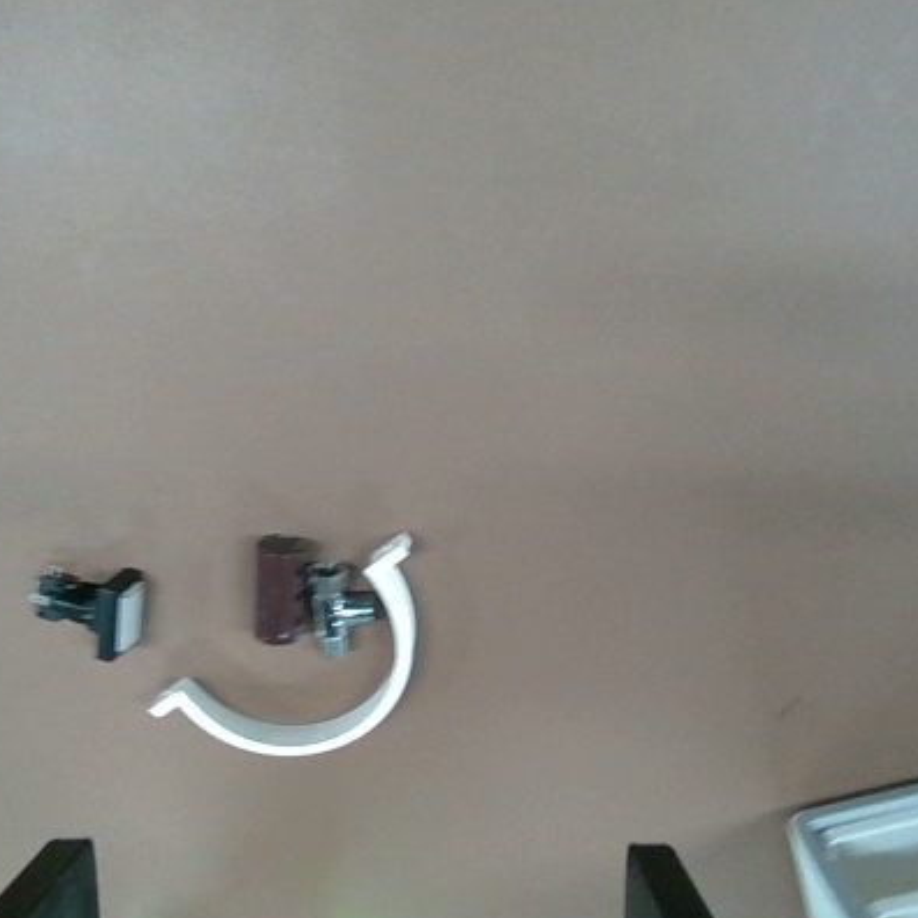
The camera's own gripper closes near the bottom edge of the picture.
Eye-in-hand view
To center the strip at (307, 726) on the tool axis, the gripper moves 0.06 meters to the left and 0.09 meters down.
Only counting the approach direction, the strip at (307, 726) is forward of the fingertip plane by 0.42 meters.
